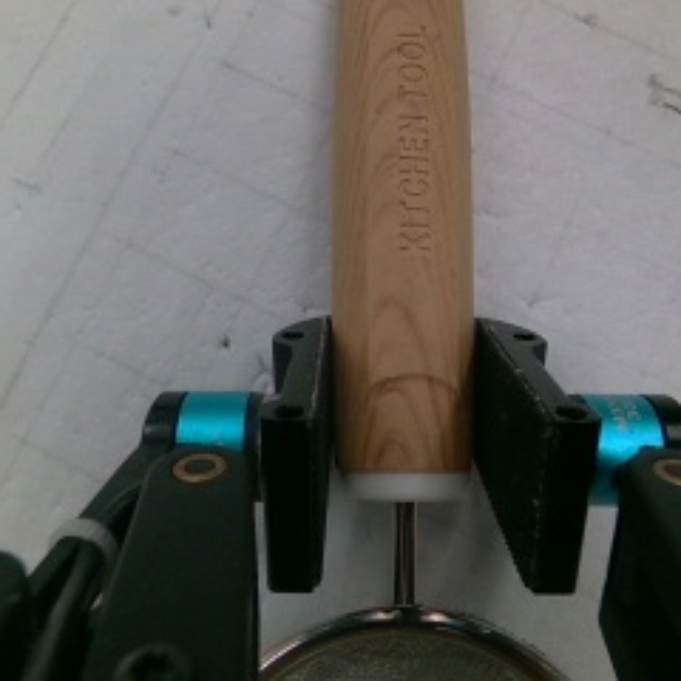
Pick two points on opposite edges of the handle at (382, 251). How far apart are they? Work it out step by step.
Physical size ≈ 2.0 cm
Edge pixels: (333, 251), (472, 251)
Size in the image = 472 - 333 = 139 px
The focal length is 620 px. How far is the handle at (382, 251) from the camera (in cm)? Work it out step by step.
Depth = focal length · physical size / size in the image = 620 · 2.0 / 139 = 8.9 cm
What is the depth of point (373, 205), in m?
0.086
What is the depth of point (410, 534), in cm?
9.0
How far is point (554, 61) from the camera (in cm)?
11.9
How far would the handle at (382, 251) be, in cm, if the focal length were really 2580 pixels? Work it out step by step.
Depth = focal length · physical size / size in the image = 2580 · 2.0 / 139 = 37.1 cm
